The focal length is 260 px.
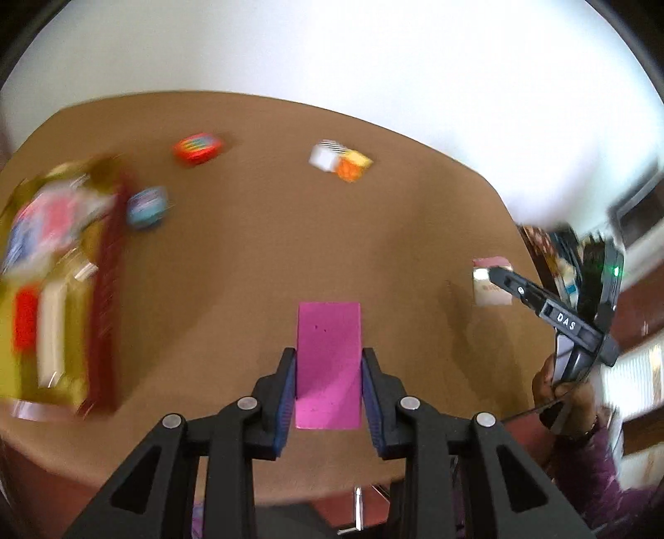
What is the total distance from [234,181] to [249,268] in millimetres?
119

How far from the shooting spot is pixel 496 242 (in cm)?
45.0

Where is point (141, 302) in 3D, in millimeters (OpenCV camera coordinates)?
(-160, 15, 174)

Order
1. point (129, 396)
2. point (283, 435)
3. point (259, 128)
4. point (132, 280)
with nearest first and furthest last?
point (283, 435)
point (129, 396)
point (132, 280)
point (259, 128)

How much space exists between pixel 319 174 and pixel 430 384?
29.5 cm

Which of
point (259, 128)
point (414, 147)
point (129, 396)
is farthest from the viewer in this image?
point (414, 147)

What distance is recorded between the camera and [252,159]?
29.3cm

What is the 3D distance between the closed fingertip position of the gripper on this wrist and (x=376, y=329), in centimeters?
12.5

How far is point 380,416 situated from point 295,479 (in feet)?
0.47

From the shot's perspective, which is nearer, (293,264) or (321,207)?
(293,264)

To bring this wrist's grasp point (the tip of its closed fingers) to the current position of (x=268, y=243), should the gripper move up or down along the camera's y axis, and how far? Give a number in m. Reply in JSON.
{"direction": "up", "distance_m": 0.076}

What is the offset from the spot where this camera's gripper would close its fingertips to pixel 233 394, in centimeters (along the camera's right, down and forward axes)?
(-7.3, 5.0, 4.3)

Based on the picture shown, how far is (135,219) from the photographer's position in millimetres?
185

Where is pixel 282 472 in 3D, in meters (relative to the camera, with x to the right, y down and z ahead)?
(-0.035, 0.147, 0.157)

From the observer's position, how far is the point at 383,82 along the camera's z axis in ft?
1.23

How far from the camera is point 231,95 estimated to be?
36.2cm

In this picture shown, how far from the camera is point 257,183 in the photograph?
0.910 feet

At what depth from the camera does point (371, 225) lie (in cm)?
31.0

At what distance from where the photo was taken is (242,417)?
0.226 ft

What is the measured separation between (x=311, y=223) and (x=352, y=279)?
0.08 meters

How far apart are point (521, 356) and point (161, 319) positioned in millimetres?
498

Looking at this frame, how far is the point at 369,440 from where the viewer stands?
192 millimetres

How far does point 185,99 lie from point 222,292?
40.3 cm

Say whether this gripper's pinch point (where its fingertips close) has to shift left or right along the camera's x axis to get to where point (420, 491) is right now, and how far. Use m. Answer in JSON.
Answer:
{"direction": "right", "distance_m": 0.022}

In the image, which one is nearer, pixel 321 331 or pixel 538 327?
pixel 321 331

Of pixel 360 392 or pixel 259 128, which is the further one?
pixel 259 128

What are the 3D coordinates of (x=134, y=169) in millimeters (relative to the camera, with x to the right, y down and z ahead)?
(-241, -144, 223)
